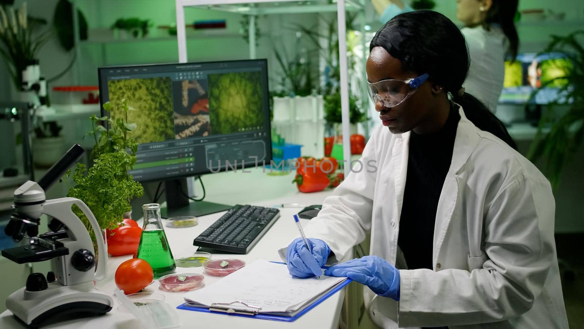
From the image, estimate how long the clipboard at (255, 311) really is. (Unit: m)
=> 0.30
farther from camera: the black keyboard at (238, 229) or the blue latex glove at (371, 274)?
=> black keyboard
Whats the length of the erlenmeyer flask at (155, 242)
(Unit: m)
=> 0.14
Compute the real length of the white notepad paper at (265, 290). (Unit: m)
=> 0.29
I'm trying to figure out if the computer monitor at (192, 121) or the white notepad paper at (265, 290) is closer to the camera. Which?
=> white notepad paper
